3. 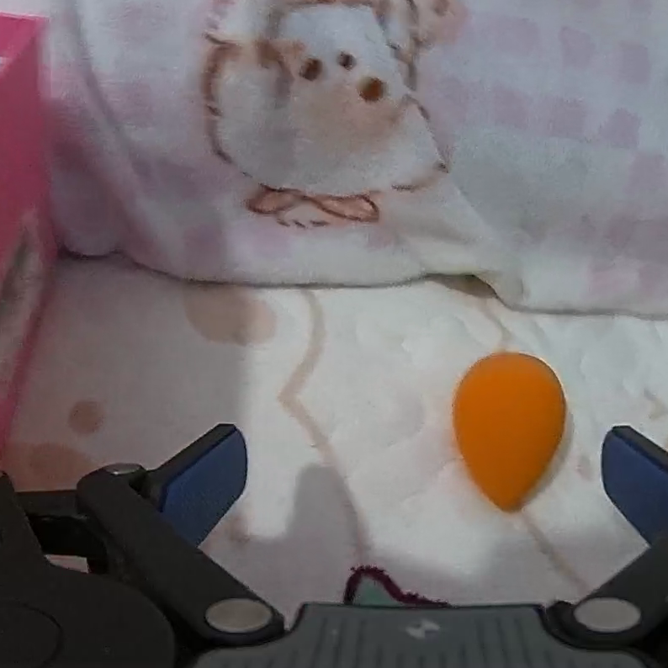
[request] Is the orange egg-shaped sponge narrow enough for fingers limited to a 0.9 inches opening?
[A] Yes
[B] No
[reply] B
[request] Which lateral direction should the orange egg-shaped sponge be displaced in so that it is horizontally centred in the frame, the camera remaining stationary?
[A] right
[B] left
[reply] B
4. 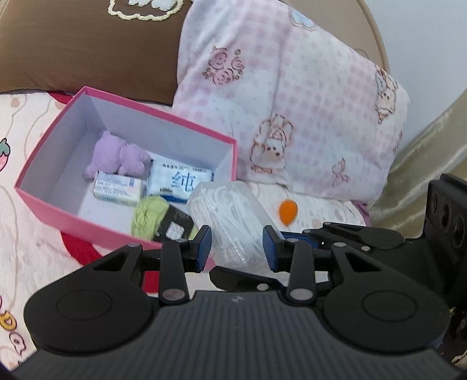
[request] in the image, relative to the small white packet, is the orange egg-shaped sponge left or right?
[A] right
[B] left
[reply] A
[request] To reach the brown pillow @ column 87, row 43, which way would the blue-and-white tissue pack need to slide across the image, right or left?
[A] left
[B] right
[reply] A
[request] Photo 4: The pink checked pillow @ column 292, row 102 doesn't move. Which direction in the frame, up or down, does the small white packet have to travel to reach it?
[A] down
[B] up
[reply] B
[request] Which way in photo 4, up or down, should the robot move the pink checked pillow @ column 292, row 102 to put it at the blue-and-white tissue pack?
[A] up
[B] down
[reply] B
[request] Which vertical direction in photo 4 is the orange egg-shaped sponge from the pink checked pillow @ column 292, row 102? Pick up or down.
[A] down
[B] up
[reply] A
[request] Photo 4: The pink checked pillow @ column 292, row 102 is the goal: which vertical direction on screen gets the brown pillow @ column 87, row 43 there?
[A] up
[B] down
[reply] B
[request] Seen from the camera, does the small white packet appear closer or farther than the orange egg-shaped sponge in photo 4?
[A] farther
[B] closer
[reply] B
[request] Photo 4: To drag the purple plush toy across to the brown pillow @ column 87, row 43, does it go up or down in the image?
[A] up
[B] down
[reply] A
